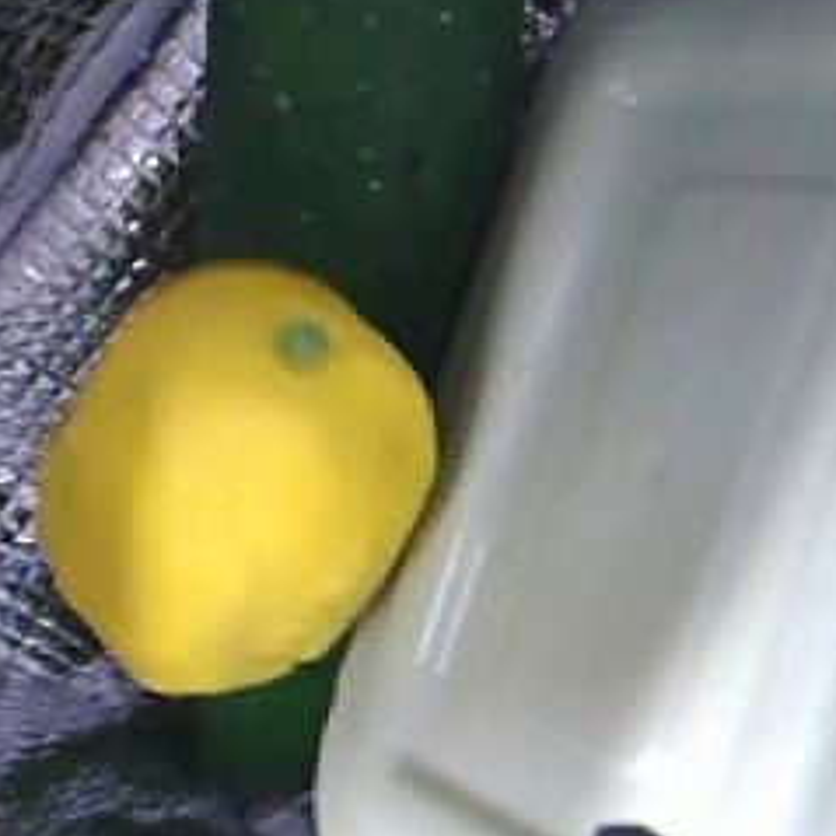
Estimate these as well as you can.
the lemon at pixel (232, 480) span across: 47 millimetres.
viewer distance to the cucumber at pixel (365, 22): 208 millimetres.
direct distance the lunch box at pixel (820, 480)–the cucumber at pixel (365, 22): 80 millimetres.
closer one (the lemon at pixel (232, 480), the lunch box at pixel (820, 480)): The lunch box.
